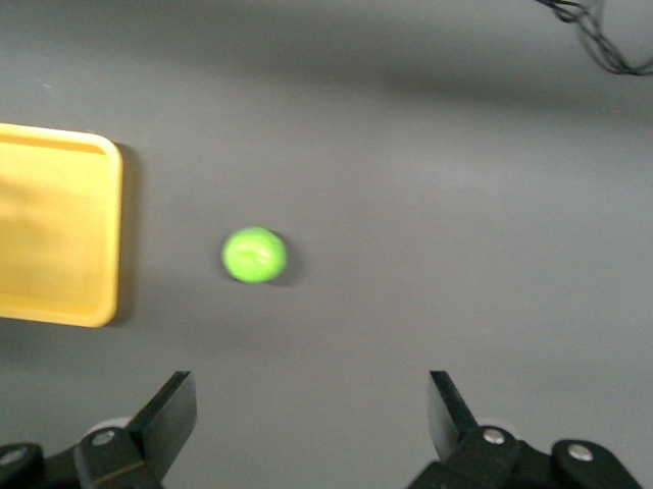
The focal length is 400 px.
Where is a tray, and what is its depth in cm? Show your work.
Position in the image: (59, 175)
Opposite edges: (54, 322), (61, 131)
Apparent size = √((61 - 54)² + (322 - 131)²) = 191 px
Physical size ≈ 26.5 cm
Depth = focal length × physical size / apparent size = 400 × 26.5 / 191 = 55.5 cm
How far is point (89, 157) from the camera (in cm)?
54.5
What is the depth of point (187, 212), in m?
0.56
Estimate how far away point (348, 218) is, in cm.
55.3
